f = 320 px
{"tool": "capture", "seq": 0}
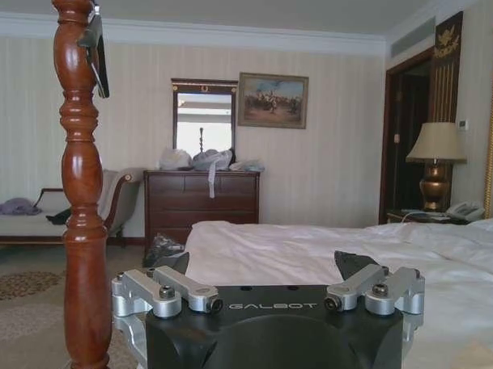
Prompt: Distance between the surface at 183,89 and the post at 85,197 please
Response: About 3.13 meters.

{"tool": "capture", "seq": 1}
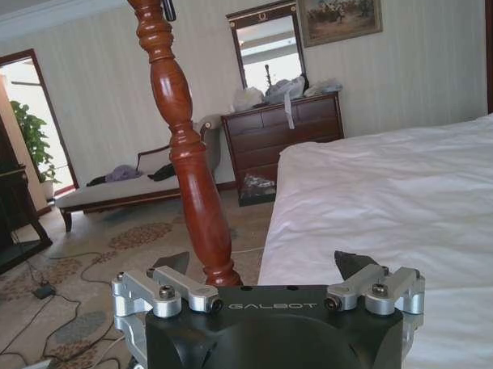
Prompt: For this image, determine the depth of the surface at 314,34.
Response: About 3.37 meters.

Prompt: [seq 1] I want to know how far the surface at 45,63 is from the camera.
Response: About 3.79 meters.

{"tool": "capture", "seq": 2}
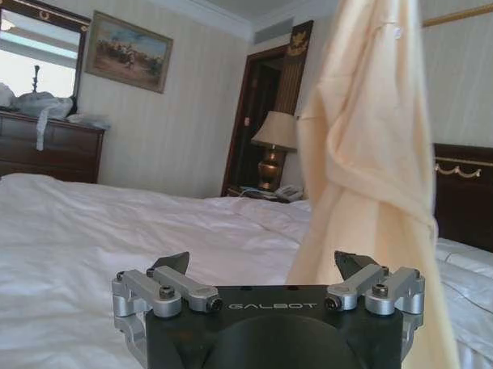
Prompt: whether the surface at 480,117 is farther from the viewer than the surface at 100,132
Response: No.

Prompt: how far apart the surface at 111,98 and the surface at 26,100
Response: About 0.81 meters.

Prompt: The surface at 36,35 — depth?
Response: About 2.90 meters.

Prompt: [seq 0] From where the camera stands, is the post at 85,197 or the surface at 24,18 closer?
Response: The post at 85,197.

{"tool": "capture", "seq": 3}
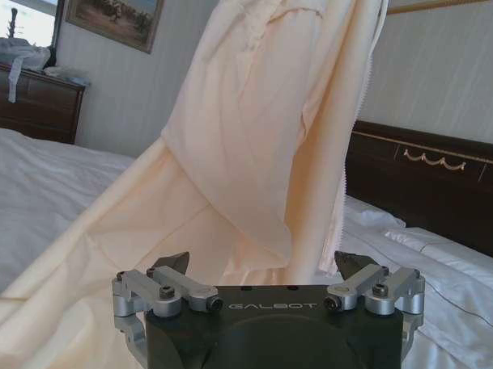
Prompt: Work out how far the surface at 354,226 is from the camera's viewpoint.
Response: About 1.26 meters.

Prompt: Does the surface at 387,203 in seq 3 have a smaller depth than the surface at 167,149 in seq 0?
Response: Yes.

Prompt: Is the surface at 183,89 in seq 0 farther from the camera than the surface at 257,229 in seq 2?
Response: Yes.

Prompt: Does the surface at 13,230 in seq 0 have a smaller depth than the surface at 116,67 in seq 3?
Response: Yes.

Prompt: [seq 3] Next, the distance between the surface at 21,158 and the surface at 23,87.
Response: About 1.85 meters.

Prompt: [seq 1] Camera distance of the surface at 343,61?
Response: About 3.42 meters.

